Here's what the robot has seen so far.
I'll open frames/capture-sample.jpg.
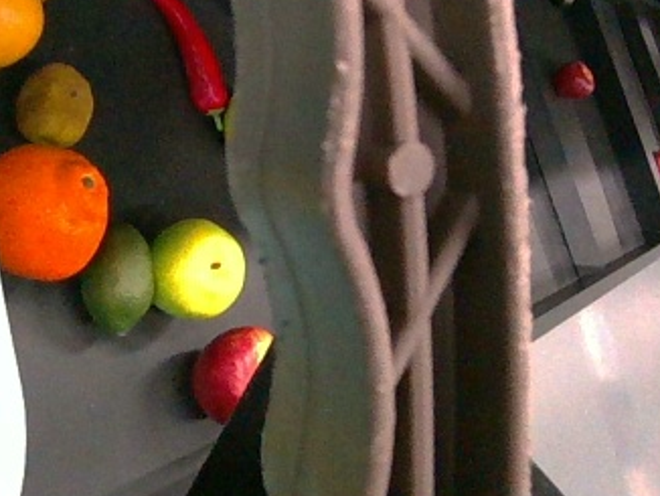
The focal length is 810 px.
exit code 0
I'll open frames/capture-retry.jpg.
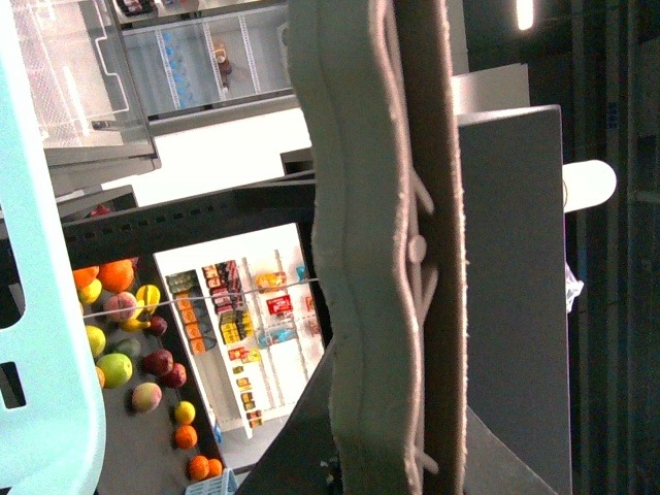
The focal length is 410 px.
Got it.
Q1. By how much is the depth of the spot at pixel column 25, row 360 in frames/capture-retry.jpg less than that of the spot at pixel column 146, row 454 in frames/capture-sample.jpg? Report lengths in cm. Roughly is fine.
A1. 37 cm

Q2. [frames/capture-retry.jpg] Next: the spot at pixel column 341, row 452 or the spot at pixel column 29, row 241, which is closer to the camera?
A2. The spot at pixel column 341, row 452

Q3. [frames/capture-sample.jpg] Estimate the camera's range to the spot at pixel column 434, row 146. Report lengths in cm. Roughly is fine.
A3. About 7 cm

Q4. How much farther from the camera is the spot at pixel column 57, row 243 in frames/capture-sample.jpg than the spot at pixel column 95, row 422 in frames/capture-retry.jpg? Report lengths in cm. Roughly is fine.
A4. 30 cm

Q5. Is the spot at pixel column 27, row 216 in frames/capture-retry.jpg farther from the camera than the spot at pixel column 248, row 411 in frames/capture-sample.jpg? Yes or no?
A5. Yes

